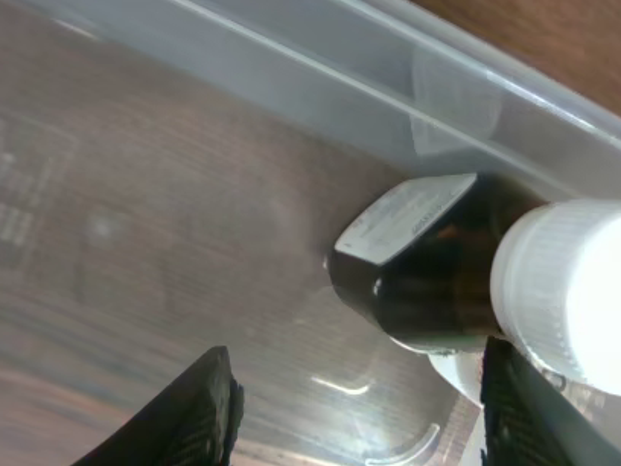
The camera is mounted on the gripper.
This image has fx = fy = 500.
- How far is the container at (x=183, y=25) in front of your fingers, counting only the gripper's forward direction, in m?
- 0.106 m
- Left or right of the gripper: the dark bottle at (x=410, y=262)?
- right
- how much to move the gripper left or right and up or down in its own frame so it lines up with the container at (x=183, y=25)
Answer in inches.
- left 2.1 in, then up 2.1 in
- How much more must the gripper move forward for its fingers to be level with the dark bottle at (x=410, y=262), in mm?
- 29 mm
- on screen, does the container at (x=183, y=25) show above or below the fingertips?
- above
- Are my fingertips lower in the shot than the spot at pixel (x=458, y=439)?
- no
